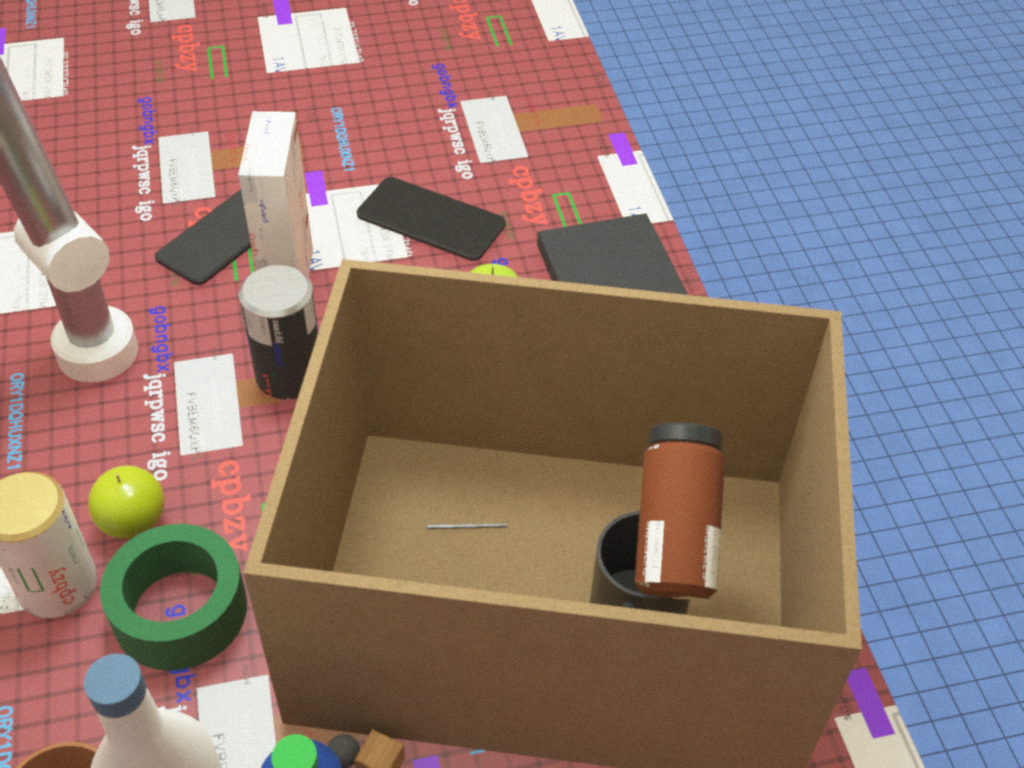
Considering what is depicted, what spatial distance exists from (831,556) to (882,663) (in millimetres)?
1039

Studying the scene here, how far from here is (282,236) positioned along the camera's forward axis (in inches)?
47.23

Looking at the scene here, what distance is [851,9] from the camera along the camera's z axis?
2.93 meters

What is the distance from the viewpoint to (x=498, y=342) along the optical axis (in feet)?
3.46

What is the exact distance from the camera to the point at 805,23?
289.2cm

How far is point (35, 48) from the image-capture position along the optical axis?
61.64 inches

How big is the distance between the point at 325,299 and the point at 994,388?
4.454 feet

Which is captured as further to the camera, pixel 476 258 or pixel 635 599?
pixel 476 258

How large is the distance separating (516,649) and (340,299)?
1.025ft

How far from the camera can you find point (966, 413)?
84.10 inches

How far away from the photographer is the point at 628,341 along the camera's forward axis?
1032mm

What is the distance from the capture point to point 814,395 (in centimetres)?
101.4

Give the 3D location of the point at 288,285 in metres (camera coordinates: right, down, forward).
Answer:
(-0.201, -0.089, 1.132)

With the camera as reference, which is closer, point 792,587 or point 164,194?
point 792,587

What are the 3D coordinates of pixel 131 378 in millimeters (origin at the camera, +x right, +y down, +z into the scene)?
(-368, -5, 1216)

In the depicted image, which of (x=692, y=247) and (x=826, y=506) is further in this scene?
(x=692, y=247)

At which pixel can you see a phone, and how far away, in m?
(208,243), 1.330 m

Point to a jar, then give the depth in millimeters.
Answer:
(681,512), 922 millimeters

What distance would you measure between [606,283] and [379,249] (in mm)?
249
